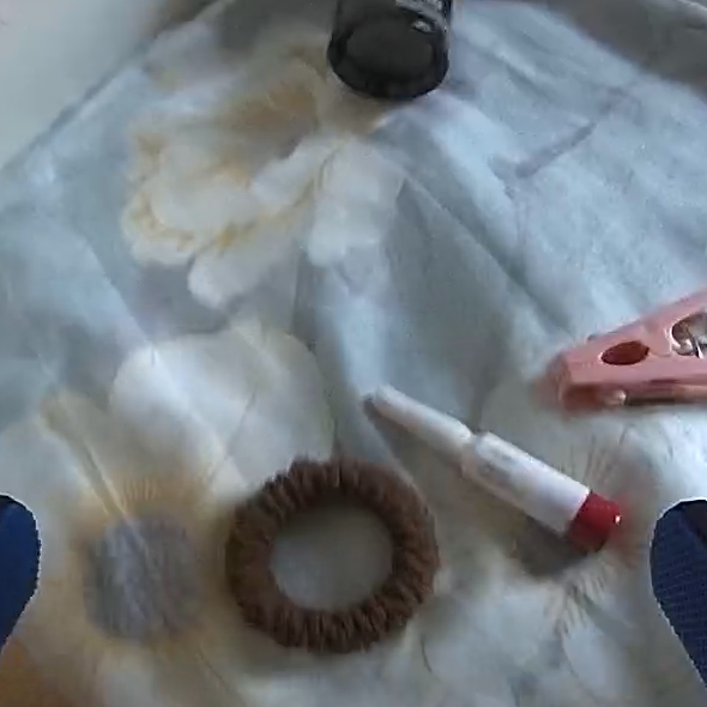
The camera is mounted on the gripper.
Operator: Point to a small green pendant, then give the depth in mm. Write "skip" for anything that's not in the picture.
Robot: skip
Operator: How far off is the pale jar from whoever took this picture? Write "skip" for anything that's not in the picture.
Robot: skip
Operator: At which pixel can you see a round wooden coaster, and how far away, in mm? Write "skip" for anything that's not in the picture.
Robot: skip
Operator: Can you see a pink clothespin? Yes or no?
Robot: Yes.
Operator: Locate a black jar and estimate the distance from the camera (mm). Write "skip" for anything that's not in the picture.
Robot: (392, 24), 222 mm
Operator: Locate a red cap and estimate the distance from the camera (mm). Write "skip" for anything that's not in the picture.
Robot: (594, 523), 172 mm
